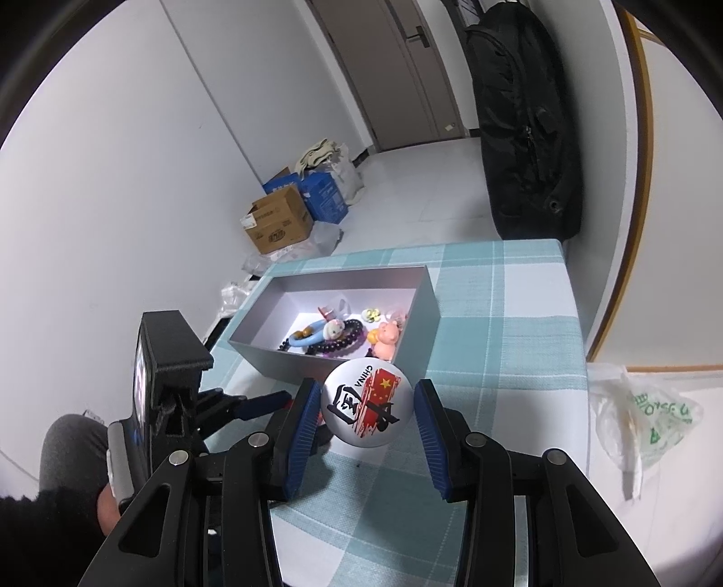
The range from the camera to the white badge at <367, 403> is 11.5 cm.
Of the spot at <355, 187> and the spot at <295, 235>, the shallower in depth is the spot at <295, 235>.
The spot at <409, 76> lies at roughly 165.1 cm from the camera.
Straight-line distance, the white badge at <367, 403> to the spot at <434, 241>: 104.9 cm.
From the lens, the spot at <180, 348> is about 11.4 cm away.
Measured in 3D, the distance from the spot at <226, 230> to the spot at <492, 321> is 124.8 cm.
